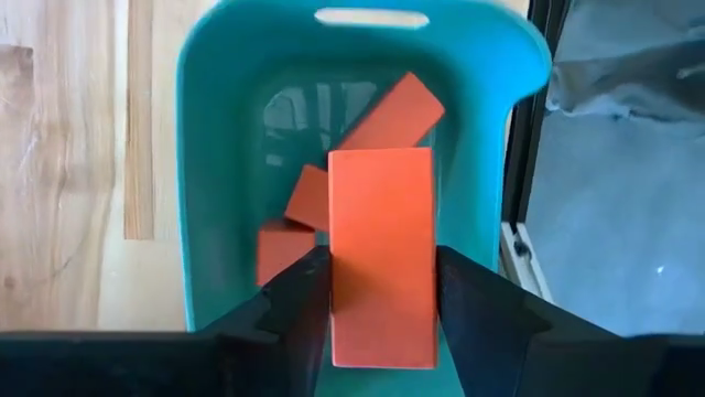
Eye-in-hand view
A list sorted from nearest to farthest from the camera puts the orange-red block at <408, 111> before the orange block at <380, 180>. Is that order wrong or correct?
wrong
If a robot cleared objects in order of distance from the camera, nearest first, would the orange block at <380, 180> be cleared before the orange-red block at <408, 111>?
yes
